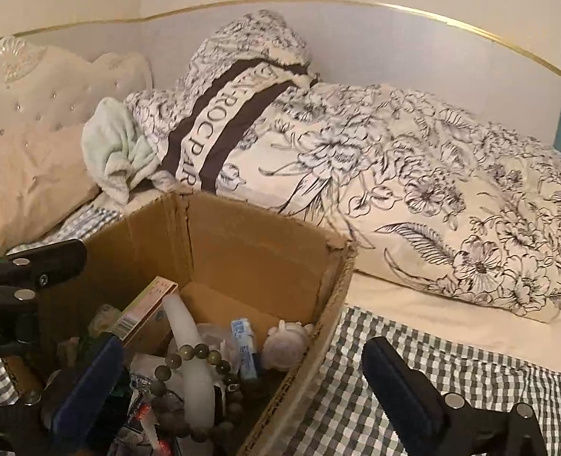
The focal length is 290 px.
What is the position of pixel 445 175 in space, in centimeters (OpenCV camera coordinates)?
(28.1, -9.3, 43.9)

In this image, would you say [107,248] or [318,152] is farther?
[318,152]

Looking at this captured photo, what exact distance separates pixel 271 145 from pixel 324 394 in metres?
0.363

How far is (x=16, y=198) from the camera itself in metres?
0.414

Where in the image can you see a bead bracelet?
[196,389]

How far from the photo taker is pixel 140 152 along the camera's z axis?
1.961 ft

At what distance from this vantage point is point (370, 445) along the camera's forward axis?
0.231 metres

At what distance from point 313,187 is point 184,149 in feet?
0.763

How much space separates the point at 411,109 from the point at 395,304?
1.305ft

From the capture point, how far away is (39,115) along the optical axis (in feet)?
2.894

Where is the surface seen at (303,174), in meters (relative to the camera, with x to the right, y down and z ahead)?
(0.035, -0.081, 0.438)

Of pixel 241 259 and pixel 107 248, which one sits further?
pixel 241 259

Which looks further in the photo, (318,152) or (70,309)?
(318,152)

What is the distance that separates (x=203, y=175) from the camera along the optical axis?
47.6cm

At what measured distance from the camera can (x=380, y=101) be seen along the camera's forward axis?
1.899 ft

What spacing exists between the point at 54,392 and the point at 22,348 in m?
0.017

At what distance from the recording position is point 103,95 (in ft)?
3.830

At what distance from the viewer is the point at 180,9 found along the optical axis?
45.45 inches
